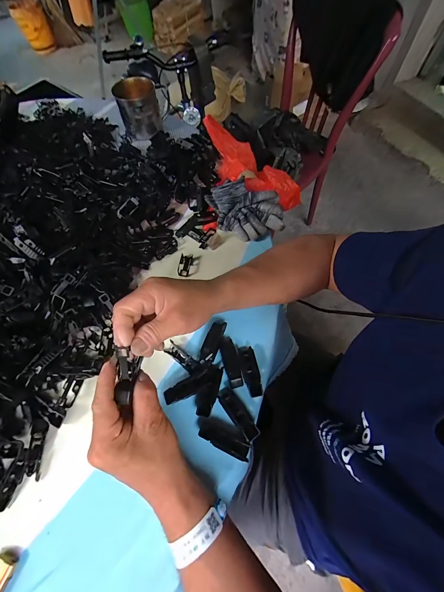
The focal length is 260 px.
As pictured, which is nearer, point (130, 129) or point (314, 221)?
point (130, 129)

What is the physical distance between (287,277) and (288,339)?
0.588 ft

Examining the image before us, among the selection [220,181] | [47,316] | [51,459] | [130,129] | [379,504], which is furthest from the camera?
[130,129]

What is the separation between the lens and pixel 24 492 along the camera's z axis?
30.5 cm

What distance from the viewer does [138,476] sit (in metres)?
0.24

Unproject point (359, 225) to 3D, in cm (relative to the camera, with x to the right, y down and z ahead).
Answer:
(88.2, -45.2, 164.4)

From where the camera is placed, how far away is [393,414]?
0.845 feet

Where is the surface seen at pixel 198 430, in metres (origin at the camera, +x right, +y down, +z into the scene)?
(-0.030, 0.174, 0.332)

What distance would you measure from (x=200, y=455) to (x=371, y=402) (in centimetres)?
21.8

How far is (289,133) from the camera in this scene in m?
1.05

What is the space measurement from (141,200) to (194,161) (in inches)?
6.77

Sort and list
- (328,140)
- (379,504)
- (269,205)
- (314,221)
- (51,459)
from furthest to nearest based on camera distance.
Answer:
(314,221) > (328,140) > (269,205) > (51,459) > (379,504)

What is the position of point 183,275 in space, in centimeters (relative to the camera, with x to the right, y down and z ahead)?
(-6.6, -3.5, 43.4)

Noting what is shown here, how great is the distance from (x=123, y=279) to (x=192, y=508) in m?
0.33

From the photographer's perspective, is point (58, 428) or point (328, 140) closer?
point (58, 428)

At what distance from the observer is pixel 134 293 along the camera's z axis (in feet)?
0.88

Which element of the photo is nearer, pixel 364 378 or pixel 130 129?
pixel 364 378

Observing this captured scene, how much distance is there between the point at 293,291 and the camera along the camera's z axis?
37.4cm

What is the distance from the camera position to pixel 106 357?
14.34 inches

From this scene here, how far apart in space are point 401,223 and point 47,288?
6.447 feet

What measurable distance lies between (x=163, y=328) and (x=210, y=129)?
445 millimetres

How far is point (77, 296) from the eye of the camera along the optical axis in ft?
1.23

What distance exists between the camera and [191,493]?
0.26 meters
